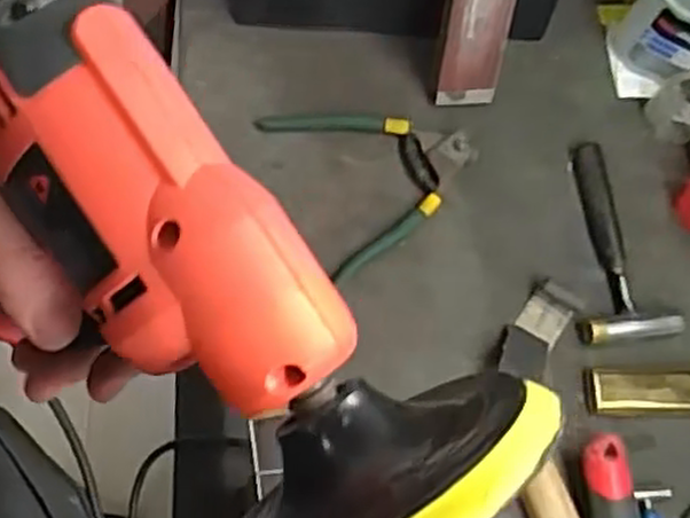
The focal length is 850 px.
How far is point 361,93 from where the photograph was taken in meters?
0.82

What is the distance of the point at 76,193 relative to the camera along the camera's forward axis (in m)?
0.25

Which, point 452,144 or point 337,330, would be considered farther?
point 452,144

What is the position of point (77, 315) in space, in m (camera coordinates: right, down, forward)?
(-0.095, 0.020, 0.293)

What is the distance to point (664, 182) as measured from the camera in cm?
80.8

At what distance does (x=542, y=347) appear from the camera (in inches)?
29.36

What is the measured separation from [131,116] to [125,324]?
0.06 meters

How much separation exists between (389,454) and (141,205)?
3.97 inches

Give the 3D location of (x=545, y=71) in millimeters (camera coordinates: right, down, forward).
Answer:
(182, -174, 844)

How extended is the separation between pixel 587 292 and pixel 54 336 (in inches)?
21.94

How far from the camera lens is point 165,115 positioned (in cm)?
25.5

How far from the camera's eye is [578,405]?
2.406 feet

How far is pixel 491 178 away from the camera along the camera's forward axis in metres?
0.78

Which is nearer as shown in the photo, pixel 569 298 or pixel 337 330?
pixel 337 330

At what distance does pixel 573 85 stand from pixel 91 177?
2.186 ft

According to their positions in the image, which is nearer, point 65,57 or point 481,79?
point 65,57

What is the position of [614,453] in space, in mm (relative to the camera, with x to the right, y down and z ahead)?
(201, 149, 681)

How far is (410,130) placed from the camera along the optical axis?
77.8 cm

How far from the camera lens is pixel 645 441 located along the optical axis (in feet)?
2.39

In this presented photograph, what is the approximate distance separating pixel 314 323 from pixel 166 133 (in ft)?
0.23

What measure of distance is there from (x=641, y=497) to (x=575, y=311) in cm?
15.5
